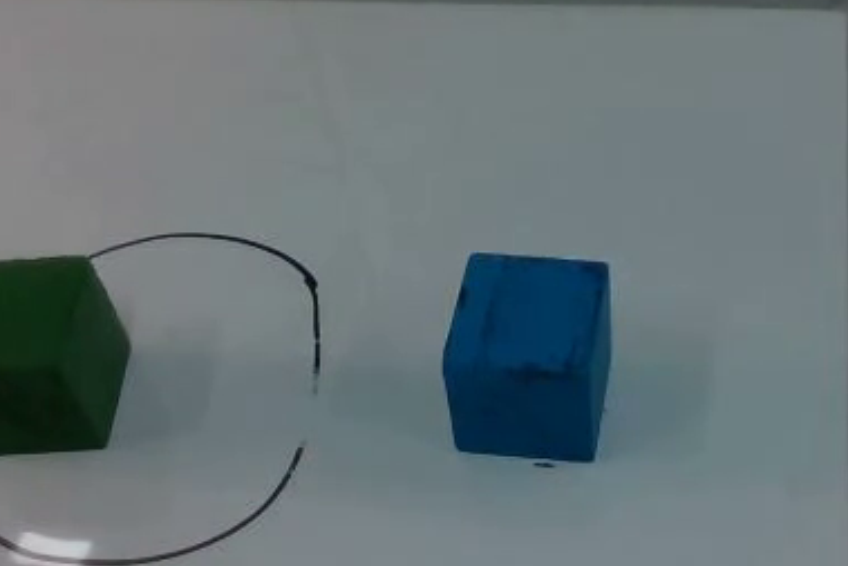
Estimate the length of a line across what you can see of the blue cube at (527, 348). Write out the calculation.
Physical size ≈ 6.7 cm
Edge pixels: (520, 457), (533, 259)
Apparent size = √((533 - 520)² + (457 - 259)²) = 198 px
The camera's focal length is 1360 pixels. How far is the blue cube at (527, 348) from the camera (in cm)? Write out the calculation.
Distance from the camera = focal length · physical size / apparent size = 1360 · 6.7 / 198 = 46.0 cm
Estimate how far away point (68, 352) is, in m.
0.450
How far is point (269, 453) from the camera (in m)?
0.475
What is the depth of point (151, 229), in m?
0.555
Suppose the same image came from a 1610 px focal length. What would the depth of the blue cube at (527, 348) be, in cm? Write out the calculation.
Distance from the camera = focal length · physical size / apparent size = 1610 · 6.7 / 198 = 54.5 cm
